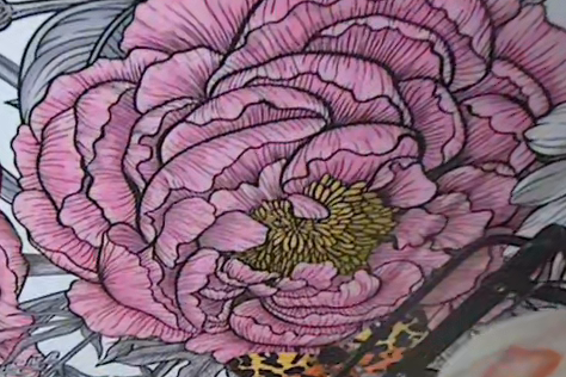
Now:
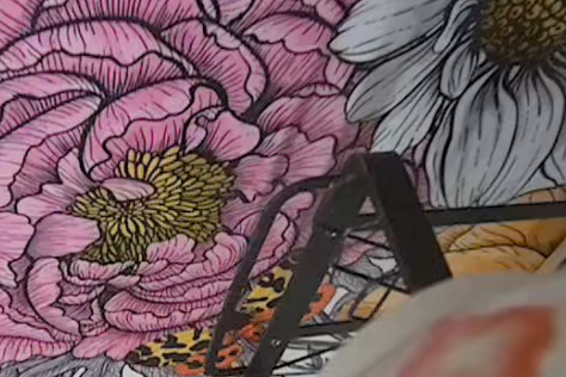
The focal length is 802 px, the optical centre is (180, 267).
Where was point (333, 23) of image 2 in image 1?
[536, 115]
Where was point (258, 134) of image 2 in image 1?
[433, 191]
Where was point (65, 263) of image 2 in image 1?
[223, 258]
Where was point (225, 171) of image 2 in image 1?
[391, 215]
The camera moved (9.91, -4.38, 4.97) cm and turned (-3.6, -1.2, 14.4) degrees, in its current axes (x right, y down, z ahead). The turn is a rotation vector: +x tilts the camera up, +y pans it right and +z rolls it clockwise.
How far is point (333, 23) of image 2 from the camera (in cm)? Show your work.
Same point in image 1: (536, 115)
Lens distortion: small, but non-square pixels can throw off triangulation
Depth by eye ≈ 36.5 cm
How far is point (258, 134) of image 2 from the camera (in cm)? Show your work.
Same point in image 1: (433, 191)
Lens distortion: small, but non-square pixels can throw off triangulation
Depth by eye ≈ 41.5 cm
